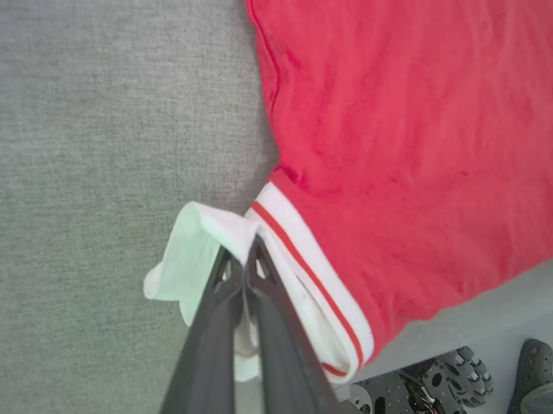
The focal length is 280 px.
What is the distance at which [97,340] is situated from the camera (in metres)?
0.116

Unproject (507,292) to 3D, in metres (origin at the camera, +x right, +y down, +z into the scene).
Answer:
(0.164, 0.061, 0.215)

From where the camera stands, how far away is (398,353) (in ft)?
0.602

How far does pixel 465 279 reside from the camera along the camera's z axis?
178 mm

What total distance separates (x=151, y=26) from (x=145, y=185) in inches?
2.58

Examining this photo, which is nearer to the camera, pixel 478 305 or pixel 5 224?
pixel 5 224

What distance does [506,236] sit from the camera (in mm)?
189

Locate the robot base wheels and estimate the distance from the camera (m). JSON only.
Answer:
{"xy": [454, 373], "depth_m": 0.515}

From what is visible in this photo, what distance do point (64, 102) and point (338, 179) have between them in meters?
0.124

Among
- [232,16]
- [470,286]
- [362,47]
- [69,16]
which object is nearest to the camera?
[69,16]

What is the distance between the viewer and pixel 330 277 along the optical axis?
0.394ft

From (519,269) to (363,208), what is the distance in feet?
0.435

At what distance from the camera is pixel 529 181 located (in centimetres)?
20.0

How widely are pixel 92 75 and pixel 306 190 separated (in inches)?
4.02

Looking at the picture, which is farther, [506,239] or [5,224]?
[506,239]

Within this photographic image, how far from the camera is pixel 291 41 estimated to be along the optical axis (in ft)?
0.410

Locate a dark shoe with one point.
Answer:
(534,367)

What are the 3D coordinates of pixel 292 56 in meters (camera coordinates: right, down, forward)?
(0.007, -0.068, 0.127)

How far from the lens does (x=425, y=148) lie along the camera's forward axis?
6.60 inches
